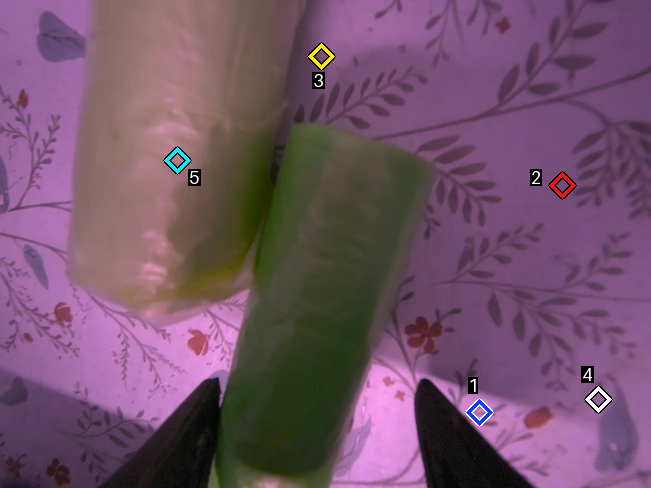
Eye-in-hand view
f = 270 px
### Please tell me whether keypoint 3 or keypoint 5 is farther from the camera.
keypoint 3

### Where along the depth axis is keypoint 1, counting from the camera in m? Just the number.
0.103

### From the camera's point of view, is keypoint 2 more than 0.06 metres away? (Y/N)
Y

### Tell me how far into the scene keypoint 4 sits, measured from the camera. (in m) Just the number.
0.094

